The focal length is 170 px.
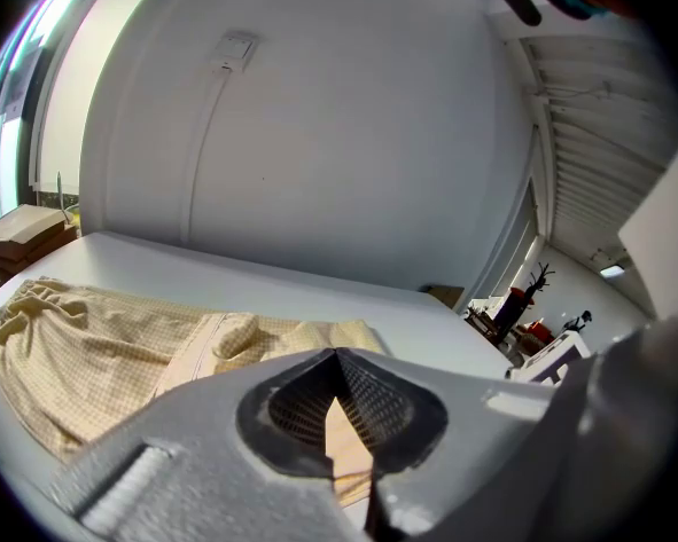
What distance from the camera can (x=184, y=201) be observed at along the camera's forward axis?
0.324m

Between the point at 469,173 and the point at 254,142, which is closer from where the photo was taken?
the point at 254,142

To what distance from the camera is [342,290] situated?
1.493 ft

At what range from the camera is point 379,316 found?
39.6cm

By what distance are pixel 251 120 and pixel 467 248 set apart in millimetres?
1227

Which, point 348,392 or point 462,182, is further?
point 462,182

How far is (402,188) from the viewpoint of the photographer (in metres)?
0.551

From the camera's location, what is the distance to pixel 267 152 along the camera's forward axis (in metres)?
0.356

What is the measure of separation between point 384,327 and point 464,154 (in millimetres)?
810

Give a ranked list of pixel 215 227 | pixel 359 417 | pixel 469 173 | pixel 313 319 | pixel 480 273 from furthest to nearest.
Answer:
1. pixel 480 273
2. pixel 469 173
3. pixel 215 227
4. pixel 313 319
5. pixel 359 417

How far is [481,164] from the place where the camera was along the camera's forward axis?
64.8cm

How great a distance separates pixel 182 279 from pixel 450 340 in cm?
62.3

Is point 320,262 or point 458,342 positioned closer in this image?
point 458,342

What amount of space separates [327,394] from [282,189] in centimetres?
45.6

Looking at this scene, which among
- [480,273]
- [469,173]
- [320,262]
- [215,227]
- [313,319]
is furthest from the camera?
[480,273]

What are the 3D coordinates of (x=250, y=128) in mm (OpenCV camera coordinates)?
(-210, -339, 311)

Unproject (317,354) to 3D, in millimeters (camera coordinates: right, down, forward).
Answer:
(-13, 50, 96)

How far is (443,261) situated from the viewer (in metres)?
0.883

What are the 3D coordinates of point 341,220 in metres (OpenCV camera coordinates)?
(0.007, -0.157, 0.523)

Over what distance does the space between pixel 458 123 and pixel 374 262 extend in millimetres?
694

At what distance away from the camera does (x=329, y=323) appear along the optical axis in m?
0.311

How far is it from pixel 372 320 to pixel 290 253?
1.000 feet

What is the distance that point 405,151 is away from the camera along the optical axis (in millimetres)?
485
